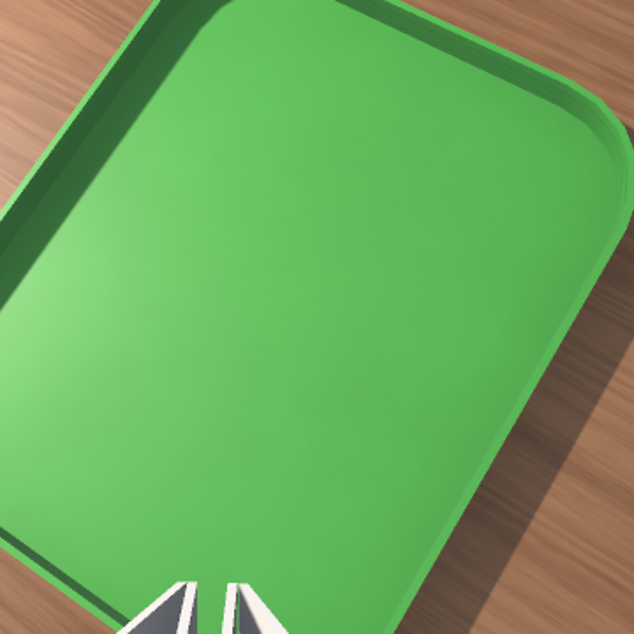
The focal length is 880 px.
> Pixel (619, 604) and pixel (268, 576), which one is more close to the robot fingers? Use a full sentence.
Of pixel (619, 604) and pixel (268, 576), the manipulator's fingertips sit nearer to pixel (268, 576).
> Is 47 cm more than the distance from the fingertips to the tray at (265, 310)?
yep
